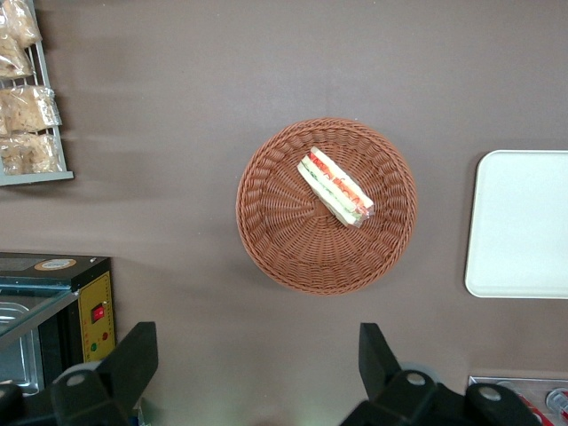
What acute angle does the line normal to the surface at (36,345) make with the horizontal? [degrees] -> 83
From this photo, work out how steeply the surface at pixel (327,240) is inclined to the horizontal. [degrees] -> 2
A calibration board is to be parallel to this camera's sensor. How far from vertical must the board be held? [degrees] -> 80
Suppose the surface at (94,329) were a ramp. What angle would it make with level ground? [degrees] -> 89
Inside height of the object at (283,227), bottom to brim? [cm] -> 4.8
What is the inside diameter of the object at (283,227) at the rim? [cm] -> 27.7
